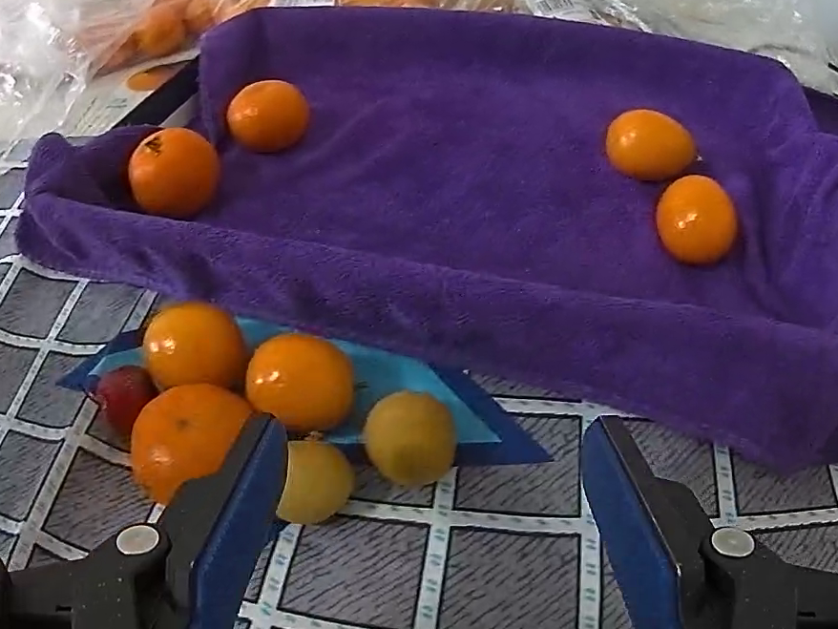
Please check if the dull yellow round fruit located at (x=409, y=428)'s width goes beyond 1 centimeter. Yes or no?
Answer:
yes
Find the depth of the dull yellow round fruit located at (x=409, y=428).
Answer:
15.5 centimeters
So how far away from us is the smaller orange located at (x=266, y=114) in this picture?
Answer:
26.4 centimeters
